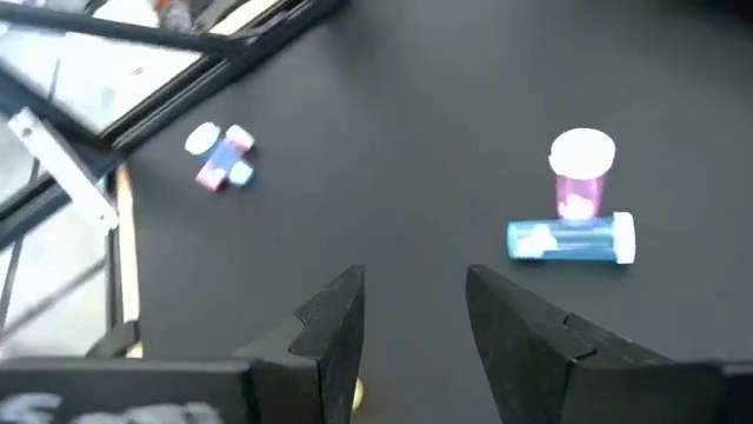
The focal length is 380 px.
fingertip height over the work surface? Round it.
roughly 0.13 metres
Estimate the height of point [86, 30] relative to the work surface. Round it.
roughly 0.13 metres
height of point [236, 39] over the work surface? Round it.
roughly 0.03 metres
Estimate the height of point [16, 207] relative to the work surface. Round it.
roughly 0.02 metres
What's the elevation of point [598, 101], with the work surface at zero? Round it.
roughly 0.00 metres
